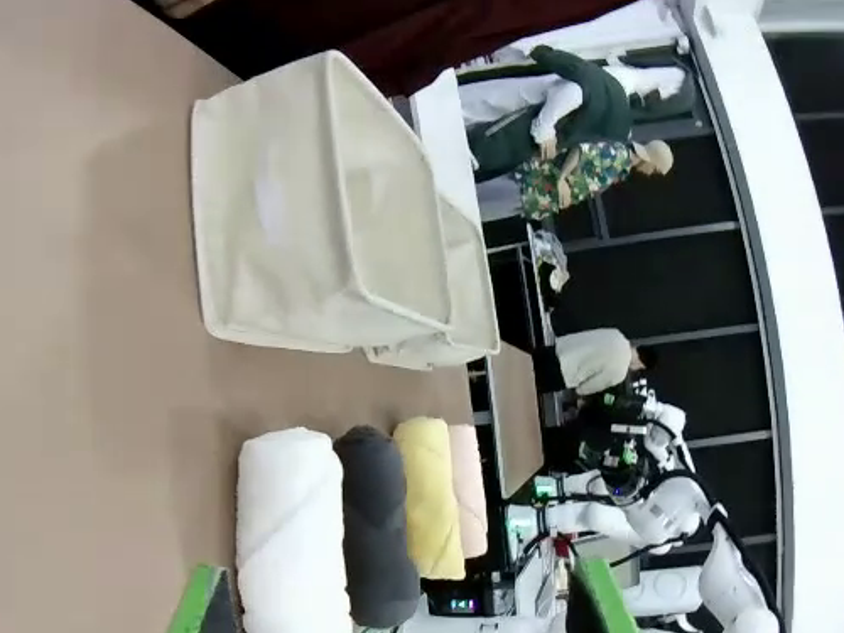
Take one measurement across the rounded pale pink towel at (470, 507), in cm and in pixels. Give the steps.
Actual size ≈ 20.4 cm
Edge pixels: (462, 426), (476, 555)
Apparent size = sqrt((476 - 462)^2 + (555 - 426)^2) = 130 px
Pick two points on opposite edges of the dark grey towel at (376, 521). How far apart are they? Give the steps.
Actual size ≈ 20.7 cm
Edge pixels: (365, 425), (388, 626)
Apparent size = sqrt((388 - 365)^2 + (626 - 425)^2) = 202 px
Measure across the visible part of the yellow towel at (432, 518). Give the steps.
Actual size ≈ 21.3 cm
Edge pixels: (419, 417), (440, 578)
Apparent size = sqrt((440 - 419)^2 + (578 - 417)^2) = 162 px
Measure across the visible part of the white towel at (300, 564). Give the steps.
Actual size ≈ 8.2 cm
Edge pixels: (239, 569), (343, 562)
Apparent size = sqrt((343 - 239)^2 + (569 - 562)^2) = 104 px
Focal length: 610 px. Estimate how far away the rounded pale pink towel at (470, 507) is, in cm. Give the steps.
Distance = focal length * actual size / apparent size = 610 * 20.4 / 130 = 95.7 cm
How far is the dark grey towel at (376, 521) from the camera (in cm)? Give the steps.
Distance = focal length * actual size / apparent size = 610 * 20.7 / 202 = 62.5 cm
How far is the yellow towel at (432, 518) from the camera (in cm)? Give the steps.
Distance = focal length * actual size / apparent size = 610 * 21.3 / 162 = 80.2 cm
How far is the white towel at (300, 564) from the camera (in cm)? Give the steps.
Distance = focal length * actual size / apparent size = 610 * 8.2 / 104 = 48.1 cm
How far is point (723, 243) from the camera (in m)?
3.734
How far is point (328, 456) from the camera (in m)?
0.475
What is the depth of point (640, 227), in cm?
392.5
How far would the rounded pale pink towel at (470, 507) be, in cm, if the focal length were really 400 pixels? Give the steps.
Distance = focal length * actual size / apparent size = 400 * 20.4 / 130 = 62.8 cm
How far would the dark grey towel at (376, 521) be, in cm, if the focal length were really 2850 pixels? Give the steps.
Distance = focal length * actual size / apparent size = 2850 * 20.7 / 202 = 292.1 cm
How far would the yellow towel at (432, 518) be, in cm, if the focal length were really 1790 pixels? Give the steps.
Distance = focal length * actual size / apparent size = 1790 * 21.3 / 162 = 235.4 cm
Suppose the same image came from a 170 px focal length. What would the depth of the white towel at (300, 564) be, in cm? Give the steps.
Distance = focal length * actual size / apparent size = 170 * 8.2 / 104 = 13.4 cm
